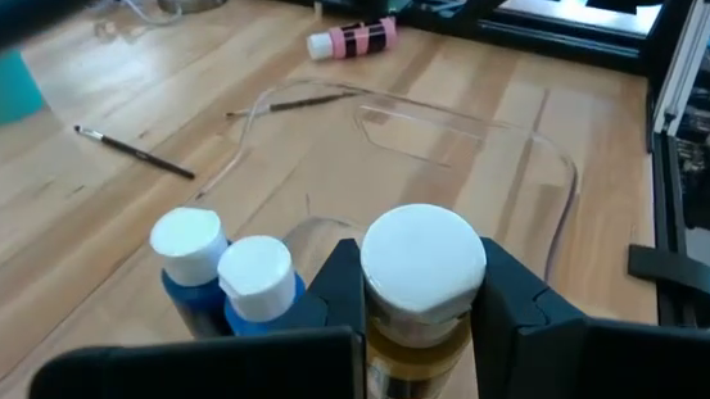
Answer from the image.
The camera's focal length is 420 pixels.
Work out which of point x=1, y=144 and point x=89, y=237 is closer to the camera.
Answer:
point x=89, y=237
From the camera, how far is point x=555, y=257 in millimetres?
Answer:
287 millimetres
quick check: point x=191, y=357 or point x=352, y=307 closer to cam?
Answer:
point x=191, y=357
